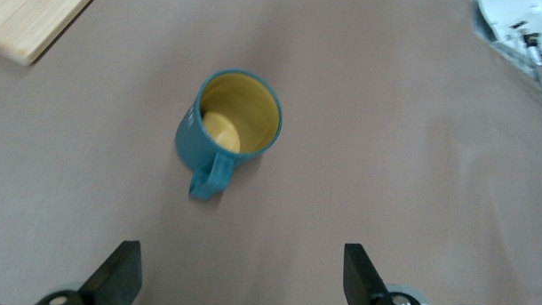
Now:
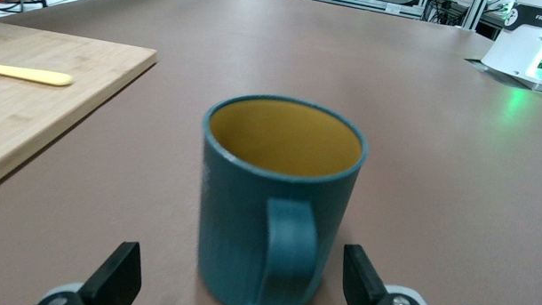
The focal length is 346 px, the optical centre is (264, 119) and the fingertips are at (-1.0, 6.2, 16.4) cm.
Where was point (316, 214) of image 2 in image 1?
[235, 164]
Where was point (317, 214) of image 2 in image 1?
[236, 164]
